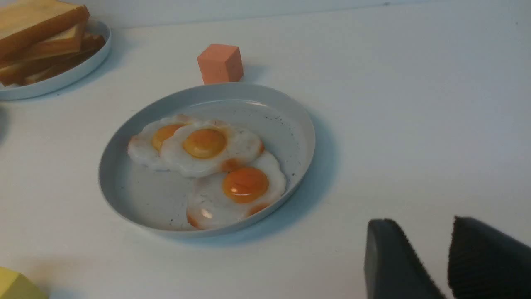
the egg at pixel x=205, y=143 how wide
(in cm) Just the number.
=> 8.9
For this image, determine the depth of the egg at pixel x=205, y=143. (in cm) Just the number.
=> 33.9
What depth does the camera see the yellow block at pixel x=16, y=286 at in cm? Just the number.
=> 23.5
